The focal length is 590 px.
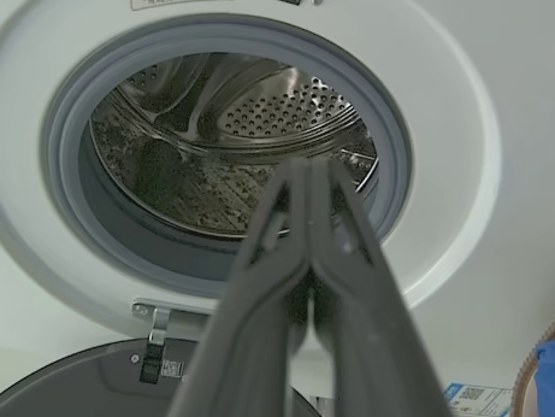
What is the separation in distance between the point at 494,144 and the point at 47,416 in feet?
1.643

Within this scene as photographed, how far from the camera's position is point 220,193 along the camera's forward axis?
973 mm

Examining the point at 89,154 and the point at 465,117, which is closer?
the point at 465,117

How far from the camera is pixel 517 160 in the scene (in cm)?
52.0

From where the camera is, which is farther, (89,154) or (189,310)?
(189,310)

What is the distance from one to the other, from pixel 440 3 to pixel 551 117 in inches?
5.99

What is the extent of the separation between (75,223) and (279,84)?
17.03 inches

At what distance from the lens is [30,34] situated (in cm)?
45.5

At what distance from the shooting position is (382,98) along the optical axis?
1.637 ft

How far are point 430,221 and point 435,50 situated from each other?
0.631 ft

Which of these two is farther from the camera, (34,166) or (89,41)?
(34,166)

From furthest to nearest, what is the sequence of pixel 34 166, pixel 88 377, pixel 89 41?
1. pixel 88 377
2. pixel 34 166
3. pixel 89 41

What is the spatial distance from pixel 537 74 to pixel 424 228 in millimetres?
200

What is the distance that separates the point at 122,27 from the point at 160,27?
0.029 metres

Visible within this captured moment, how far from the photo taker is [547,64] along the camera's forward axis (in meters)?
0.454

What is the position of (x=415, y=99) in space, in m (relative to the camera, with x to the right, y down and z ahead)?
(0.118, -0.094, 0.499)

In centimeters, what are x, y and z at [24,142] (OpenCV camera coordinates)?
(-22.5, -5.9, 53.4)

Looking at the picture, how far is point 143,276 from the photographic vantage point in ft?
2.180

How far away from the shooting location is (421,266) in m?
0.641

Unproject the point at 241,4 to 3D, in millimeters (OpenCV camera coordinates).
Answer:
(-28, -156, 443)

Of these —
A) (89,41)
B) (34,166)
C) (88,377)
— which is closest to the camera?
(89,41)

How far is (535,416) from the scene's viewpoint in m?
0.619

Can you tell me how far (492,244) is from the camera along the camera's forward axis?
593mm
